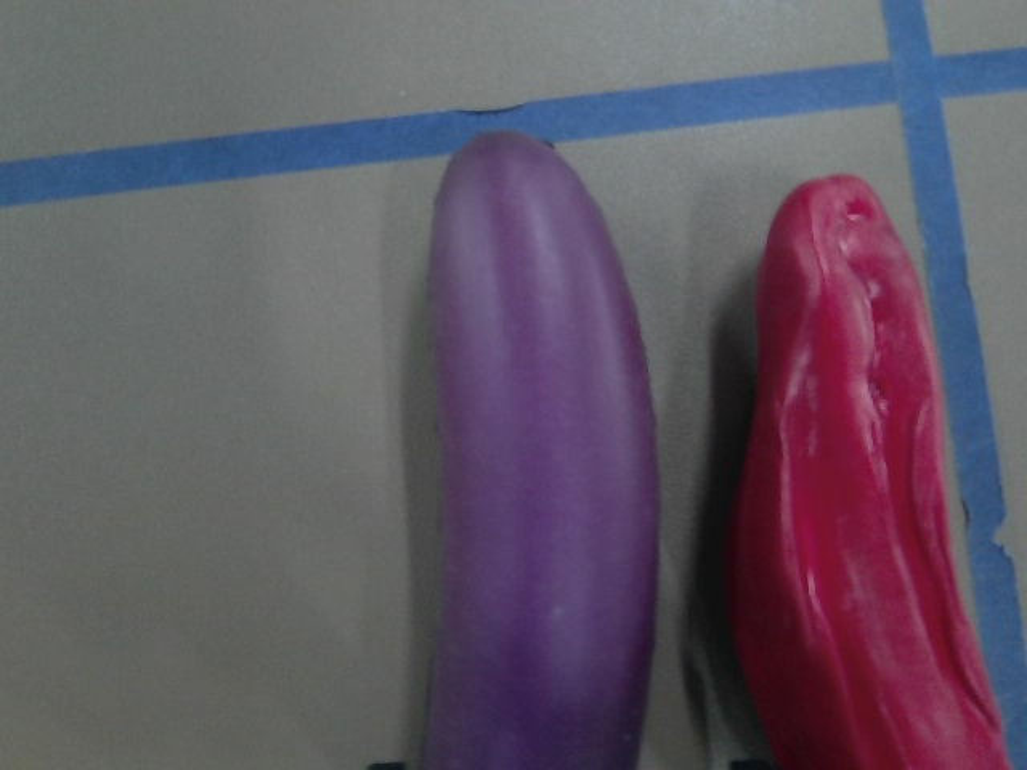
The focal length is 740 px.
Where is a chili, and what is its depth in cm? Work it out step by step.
Position in the image: (849, 514)
Opposite edges: (736, 505), (945, 468)
Span in the image = √((945 − 736)² + (505 − 468)²) = 212 px
True span ≈ 3.7 cm
Distance from the camera = focal length × true span ÷ span in the image = 740 × 3.7 ÷ 212 = 12.9 cm
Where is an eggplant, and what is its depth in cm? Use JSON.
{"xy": [538, 482], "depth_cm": 12.5}
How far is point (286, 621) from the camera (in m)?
0.159
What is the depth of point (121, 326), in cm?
16.2
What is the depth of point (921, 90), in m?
0.168
